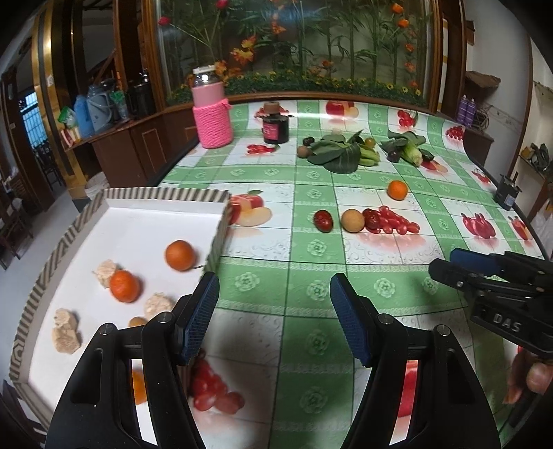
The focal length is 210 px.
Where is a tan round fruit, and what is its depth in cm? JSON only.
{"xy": [352, 220], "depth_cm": 22.3}
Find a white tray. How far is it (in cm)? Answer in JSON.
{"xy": [129, 226], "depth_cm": 24.5}
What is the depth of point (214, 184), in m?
0.328
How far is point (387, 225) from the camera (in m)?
0.243
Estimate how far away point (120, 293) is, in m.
0.157
